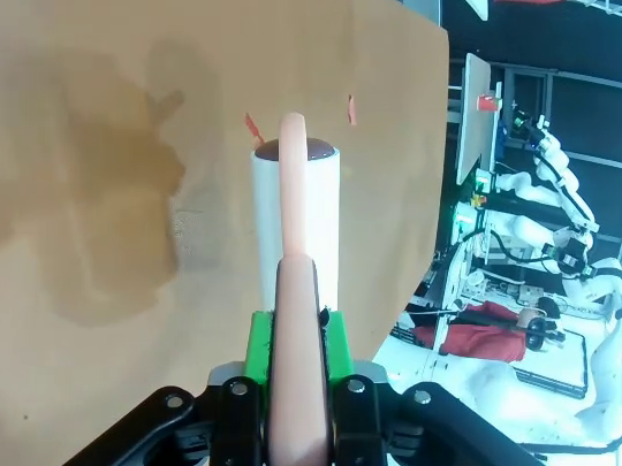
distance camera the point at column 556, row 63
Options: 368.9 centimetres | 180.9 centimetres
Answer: 368.9 centimetres
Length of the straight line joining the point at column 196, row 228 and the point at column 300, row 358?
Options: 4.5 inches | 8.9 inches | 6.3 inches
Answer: 6.3 inches
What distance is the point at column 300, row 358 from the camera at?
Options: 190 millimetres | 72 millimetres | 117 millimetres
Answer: 117 millimetres
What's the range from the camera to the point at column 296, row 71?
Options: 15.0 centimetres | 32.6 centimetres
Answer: 32.6 centimetres
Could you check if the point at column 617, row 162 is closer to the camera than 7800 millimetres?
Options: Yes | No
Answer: Yes
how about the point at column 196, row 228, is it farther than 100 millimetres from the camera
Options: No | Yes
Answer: Yes
